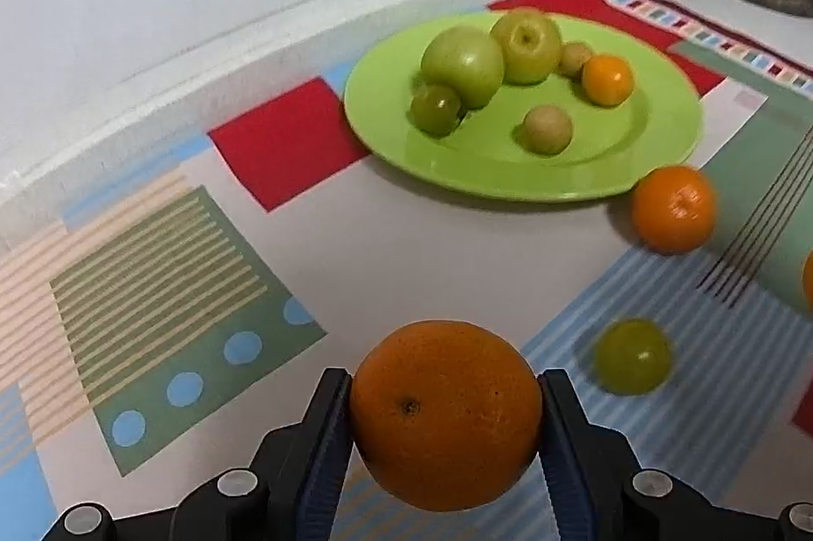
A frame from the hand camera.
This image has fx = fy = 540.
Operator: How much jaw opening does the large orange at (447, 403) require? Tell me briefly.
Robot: Close to 3.8 cm.
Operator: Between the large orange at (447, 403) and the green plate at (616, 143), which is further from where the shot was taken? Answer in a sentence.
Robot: The green plate is further away.
